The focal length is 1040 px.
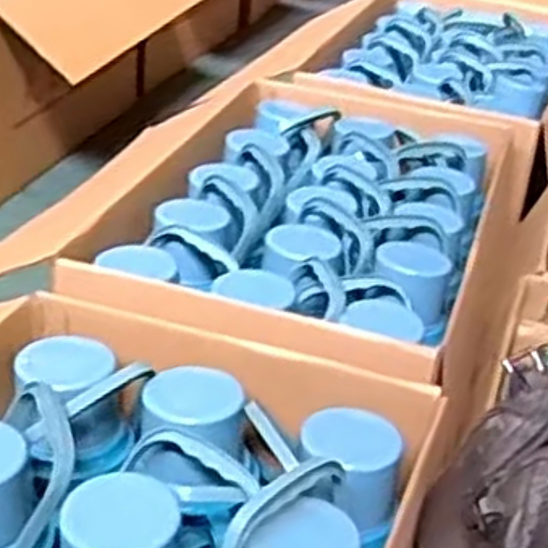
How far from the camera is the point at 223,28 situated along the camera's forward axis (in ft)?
8.972

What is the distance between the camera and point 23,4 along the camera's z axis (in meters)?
1.979

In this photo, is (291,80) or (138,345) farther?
(291,80)

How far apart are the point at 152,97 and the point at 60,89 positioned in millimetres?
647

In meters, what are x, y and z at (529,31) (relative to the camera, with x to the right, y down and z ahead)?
(0.500, -0.474, 2.039)

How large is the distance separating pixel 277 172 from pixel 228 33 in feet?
4.954

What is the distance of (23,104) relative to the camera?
1947 millimetres

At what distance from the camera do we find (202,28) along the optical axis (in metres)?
2.691

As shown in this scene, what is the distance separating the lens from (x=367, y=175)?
4.476ft

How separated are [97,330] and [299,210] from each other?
1.202ft

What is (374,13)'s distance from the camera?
6.756ft

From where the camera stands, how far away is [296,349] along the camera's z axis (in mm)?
1002

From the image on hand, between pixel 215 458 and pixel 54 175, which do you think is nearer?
pixel 215 458

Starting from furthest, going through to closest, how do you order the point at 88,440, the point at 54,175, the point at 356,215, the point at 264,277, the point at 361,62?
the point at 54,175 → the point at 361,62 → the point at 356,215 → the point at 264,277 → the point at 88,440

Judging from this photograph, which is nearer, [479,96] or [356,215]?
[356,215]

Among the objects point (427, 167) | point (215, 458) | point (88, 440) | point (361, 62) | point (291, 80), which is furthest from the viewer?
point (361, 62)

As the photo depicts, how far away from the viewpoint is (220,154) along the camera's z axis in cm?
144.0

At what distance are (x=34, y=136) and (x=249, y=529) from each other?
1.399m

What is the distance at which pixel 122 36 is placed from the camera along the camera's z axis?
2.177m

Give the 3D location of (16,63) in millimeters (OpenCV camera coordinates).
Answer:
(-455, -372, 1891)

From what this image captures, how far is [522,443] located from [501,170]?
34.08 inches

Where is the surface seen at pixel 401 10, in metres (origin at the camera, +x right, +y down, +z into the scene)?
(0.250, -0.513, 2.047)

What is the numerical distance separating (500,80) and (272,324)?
3.063 ft
